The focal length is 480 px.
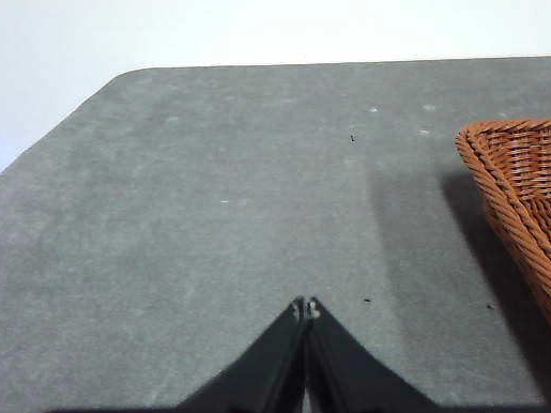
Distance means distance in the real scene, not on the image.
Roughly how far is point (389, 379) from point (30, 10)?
2.717 ft

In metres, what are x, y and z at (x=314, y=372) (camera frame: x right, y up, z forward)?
(0.008, -0.036, 0.105)

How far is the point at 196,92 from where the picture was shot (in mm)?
674

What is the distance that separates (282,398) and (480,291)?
0.25 metres

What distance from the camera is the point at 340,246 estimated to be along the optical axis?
0.35m

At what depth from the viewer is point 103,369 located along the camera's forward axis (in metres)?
0.27

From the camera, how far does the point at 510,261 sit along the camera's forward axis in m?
0.32

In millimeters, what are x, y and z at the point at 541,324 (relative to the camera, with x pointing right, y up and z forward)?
(154, -69, 273)

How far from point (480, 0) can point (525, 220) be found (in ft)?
1.85

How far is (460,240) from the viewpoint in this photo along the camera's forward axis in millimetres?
349

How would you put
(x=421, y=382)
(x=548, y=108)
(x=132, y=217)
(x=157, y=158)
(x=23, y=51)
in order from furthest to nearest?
(x=23, y=51) → (x=548, y=108) → (x=157, y=158) → (x=132, y=217) → (x=421, y=382)

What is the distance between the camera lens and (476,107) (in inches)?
22.20

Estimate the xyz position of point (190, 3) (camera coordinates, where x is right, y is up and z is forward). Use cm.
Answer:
(-12.3, 29.7, 73.1)

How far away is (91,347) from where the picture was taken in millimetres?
288

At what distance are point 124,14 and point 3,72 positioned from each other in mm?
223

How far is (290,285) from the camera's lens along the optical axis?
12.65 inches

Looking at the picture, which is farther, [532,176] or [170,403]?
[532,176]

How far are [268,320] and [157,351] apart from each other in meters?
0.07

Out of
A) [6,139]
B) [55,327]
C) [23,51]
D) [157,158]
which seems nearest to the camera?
[55,327]

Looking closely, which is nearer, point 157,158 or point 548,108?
point 157,158

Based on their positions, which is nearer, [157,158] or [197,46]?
[157,158]

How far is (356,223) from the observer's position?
0.38m

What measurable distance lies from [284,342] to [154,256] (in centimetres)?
27.3
